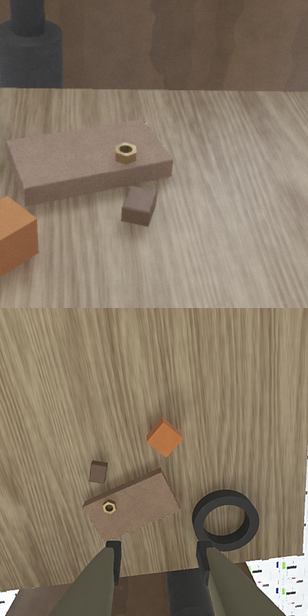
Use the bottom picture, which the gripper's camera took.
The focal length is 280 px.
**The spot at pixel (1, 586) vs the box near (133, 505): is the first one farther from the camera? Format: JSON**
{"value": true}

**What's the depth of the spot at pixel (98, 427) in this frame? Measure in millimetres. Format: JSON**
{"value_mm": 422}

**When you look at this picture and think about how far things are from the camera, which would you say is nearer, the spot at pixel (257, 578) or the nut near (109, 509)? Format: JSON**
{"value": "nut near (109, 509)"}

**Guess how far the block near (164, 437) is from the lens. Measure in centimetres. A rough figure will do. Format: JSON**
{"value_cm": 39}

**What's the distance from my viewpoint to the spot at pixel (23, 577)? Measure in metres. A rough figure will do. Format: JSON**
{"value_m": 0.52}

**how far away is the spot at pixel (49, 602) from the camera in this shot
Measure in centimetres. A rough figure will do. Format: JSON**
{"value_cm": 95}

